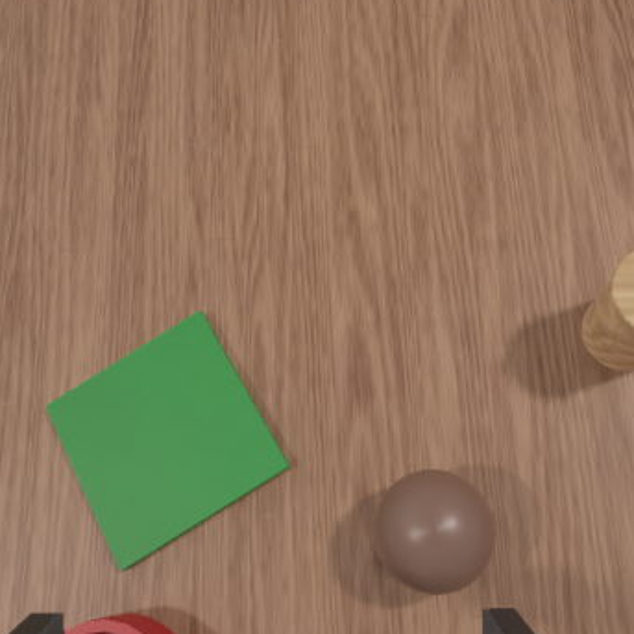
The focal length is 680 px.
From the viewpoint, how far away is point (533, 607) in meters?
0.245

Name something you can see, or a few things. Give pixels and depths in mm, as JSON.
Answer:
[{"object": "tile", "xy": [165, 440], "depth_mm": 282}, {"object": "ball", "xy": [435, 531], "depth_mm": 218}]

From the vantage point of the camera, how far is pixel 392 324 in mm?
286

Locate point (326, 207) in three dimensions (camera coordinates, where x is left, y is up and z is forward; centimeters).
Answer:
(-0.4, 4.9, 30.8)

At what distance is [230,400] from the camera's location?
0.283 m

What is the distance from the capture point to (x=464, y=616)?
9.74 inches

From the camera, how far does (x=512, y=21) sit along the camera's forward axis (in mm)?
321

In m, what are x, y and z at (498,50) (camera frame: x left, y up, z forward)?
(-0.083, 0.122, 0.317)

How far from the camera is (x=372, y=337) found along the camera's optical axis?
0.286 metres

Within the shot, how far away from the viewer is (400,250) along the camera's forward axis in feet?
0.970

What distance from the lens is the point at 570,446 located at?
10.22 inches

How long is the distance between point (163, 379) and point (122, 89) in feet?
0.505
